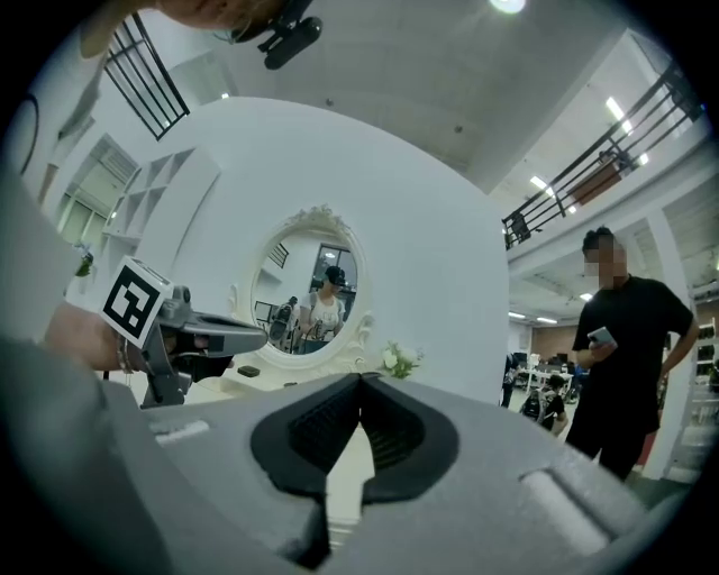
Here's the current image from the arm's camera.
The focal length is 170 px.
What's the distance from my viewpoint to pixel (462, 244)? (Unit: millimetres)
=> Approximately 787 millimetres.
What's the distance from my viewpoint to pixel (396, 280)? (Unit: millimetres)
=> Approximately 721 millimetres.
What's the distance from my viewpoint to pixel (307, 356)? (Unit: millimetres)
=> Approximately 607 millimetres.
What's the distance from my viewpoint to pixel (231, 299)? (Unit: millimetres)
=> Approximately 634 millimetres.
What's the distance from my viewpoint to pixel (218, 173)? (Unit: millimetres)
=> Approximately 830 millimetres.
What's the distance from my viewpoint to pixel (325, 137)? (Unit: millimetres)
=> Approximately 910 millimetres.
